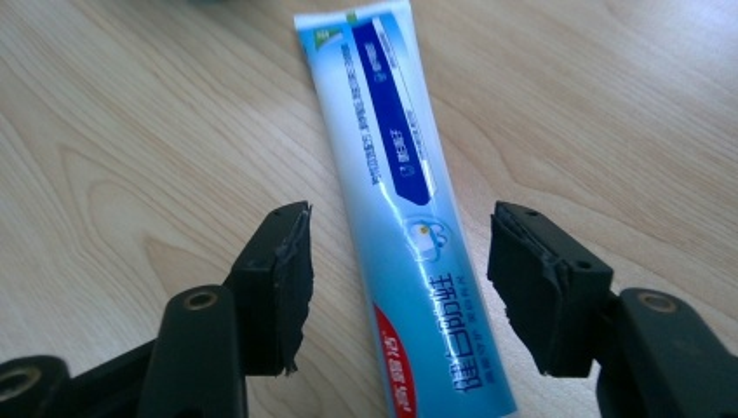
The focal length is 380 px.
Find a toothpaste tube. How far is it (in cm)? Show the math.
Position in the image: (395, 216)
Endpoints: (351, 227), (454, 202)
Span in pixels = √((454 − 351)² + (227 − 202)²) = 106 px
Physical span ≈ 3.8 cm
Distance from the camera = focal length × physical span / span in pixels = 380 × 3.8 / 106 = 13.6 cm
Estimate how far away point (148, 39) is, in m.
0.206
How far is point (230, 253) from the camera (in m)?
0.158
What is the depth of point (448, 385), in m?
0.114
